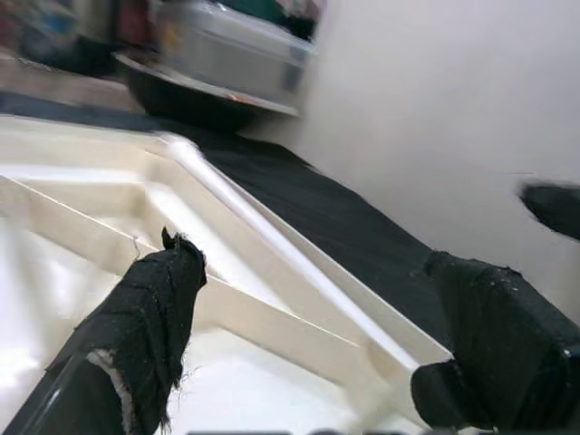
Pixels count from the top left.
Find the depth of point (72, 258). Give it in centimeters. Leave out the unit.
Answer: 25.8
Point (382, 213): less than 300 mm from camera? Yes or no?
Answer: no
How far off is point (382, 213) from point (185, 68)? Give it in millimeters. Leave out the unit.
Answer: 480
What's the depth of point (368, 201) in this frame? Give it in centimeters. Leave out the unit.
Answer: 70.4
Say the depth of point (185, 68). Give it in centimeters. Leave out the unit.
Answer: 73.8
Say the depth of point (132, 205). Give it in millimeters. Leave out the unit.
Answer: 341
